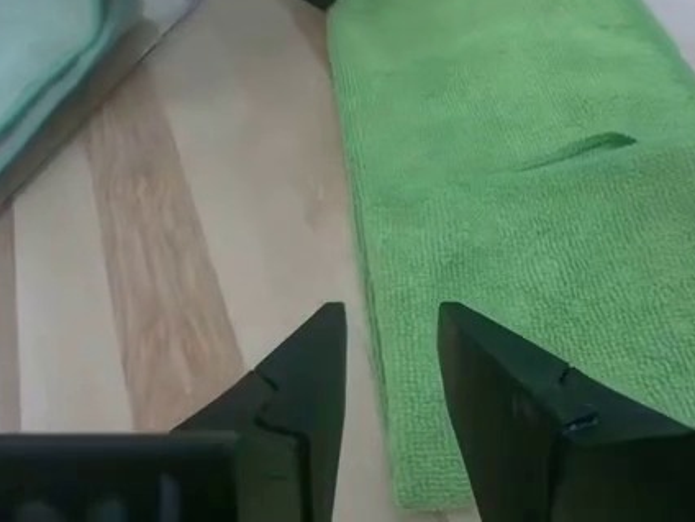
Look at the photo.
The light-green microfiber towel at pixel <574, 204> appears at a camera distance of 19.3 centimetres.
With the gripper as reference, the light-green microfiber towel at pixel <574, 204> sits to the right.
